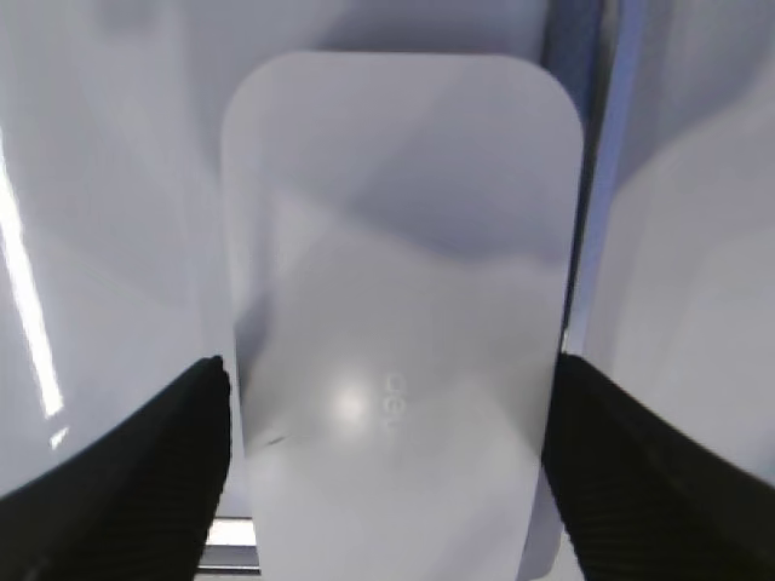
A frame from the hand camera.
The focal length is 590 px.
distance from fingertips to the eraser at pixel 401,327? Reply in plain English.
The gap from the gripper tips to the eraser at pixel 401,327 is around 1.9 centimeters.
